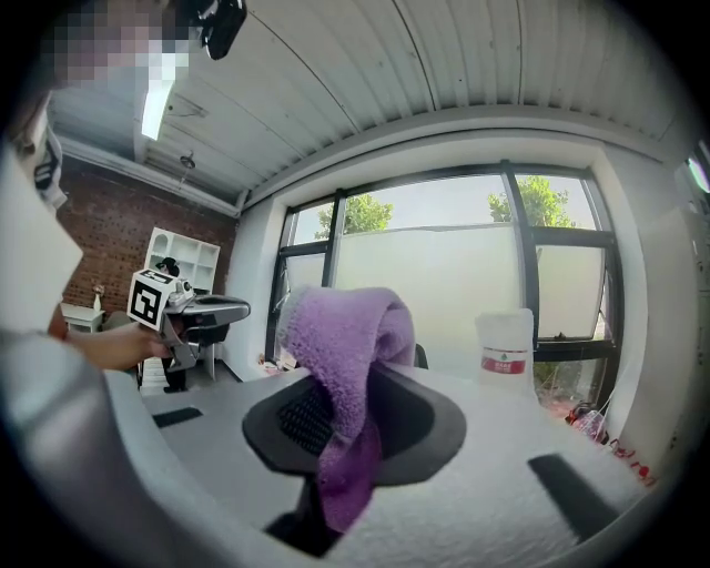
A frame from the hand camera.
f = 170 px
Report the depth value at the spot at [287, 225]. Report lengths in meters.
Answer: About 2.282 meters from the camera.
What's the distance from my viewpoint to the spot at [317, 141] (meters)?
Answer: 1.457 meters or so.
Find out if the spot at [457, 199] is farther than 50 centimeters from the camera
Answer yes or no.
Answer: yes
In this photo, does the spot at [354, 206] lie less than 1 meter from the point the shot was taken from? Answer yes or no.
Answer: no
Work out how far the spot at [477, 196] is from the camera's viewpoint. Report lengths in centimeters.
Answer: Roughly 118.2 centimeters.
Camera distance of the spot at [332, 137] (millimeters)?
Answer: Close to 1397 millimeters.
